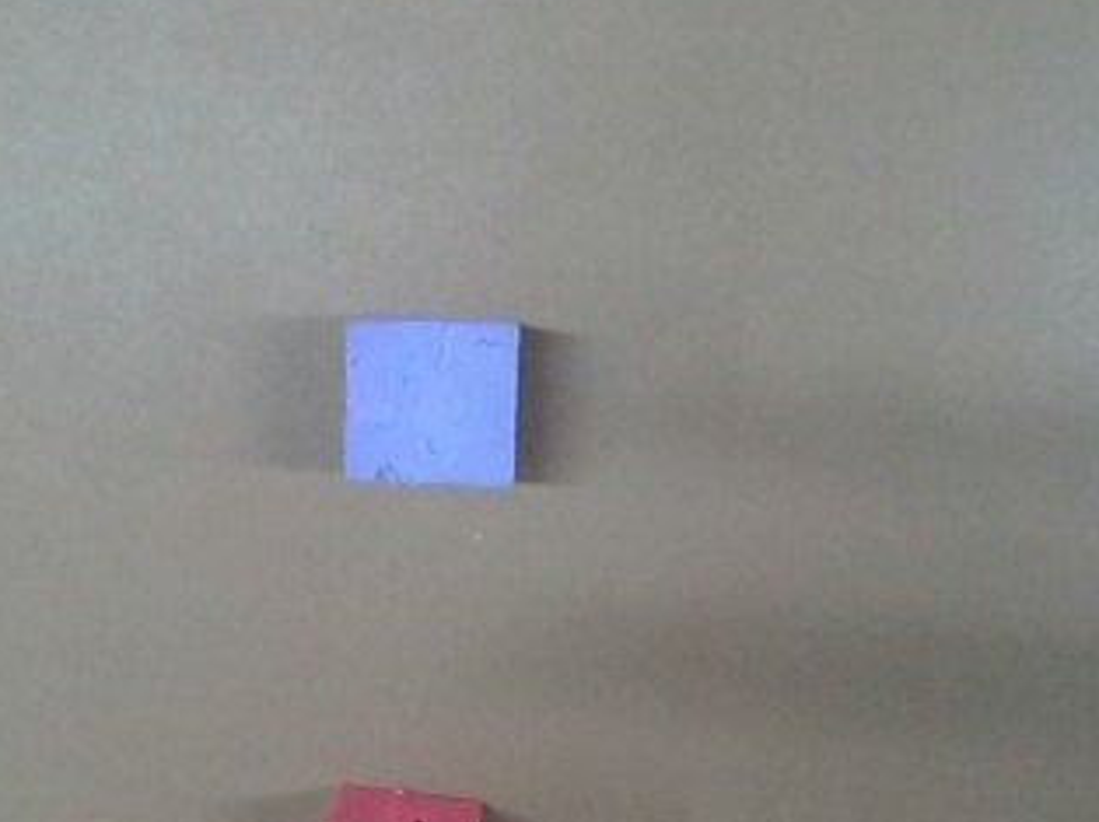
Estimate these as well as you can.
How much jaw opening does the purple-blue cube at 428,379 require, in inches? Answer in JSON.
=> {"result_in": 2.4}
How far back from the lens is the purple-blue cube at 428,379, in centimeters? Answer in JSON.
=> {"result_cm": 48.6}
